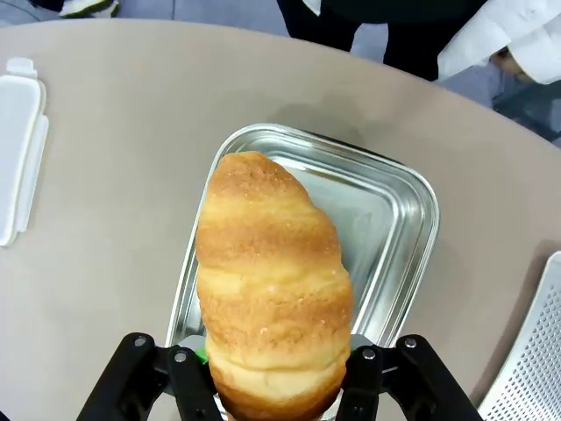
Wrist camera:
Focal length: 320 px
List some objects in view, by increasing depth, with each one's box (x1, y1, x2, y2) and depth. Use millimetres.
- silver metal tray: [166, 124, 439, 346], 206 mm
- white plastic lid: [0, 58, 48, 246], 245 mm

